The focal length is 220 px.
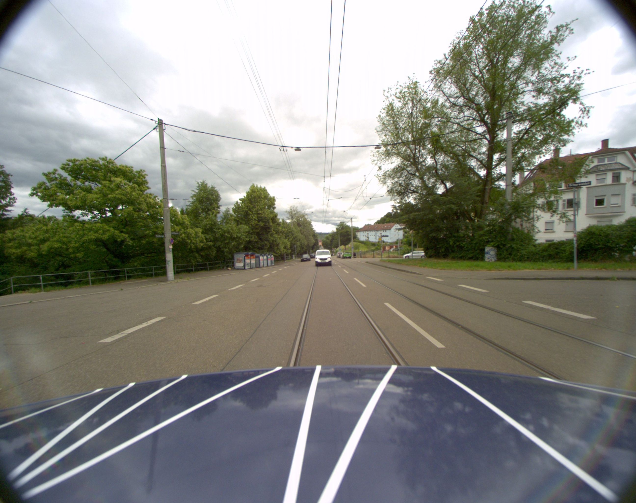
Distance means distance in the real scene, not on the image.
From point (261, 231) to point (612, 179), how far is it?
48.8 metres

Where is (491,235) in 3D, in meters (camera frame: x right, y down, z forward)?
(12.98, -1.41, 16.84)

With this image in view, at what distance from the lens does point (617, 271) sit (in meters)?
10.5

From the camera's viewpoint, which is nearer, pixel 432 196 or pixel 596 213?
pixel 432 196

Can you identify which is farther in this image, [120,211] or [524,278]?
[120,211]

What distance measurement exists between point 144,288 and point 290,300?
1179 cm

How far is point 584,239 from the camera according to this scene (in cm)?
1238

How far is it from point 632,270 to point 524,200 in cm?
607

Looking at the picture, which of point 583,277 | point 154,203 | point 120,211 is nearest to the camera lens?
point 583,277

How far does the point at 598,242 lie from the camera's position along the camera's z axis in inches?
476

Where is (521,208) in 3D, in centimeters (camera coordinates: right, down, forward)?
(1263, -280, 1395)

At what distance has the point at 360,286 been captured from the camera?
1036cm

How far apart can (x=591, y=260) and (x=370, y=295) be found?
45.4ft

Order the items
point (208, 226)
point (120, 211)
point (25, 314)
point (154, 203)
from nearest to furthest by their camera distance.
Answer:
point (25, 314), point (120, 211), point (154, 203), point (208, 226)

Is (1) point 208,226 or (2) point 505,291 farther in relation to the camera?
(1) point 208,226

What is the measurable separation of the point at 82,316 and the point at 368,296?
9334 millimetres

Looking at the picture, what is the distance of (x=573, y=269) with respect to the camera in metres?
11.1

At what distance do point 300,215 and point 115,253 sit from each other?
53165mm

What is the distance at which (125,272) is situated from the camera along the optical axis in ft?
52.3

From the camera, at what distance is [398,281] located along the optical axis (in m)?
11.6

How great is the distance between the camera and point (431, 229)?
65.6 feet

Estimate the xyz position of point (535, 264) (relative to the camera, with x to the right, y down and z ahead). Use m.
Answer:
(12.49, 0.63, 12.90)

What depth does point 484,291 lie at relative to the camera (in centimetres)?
815
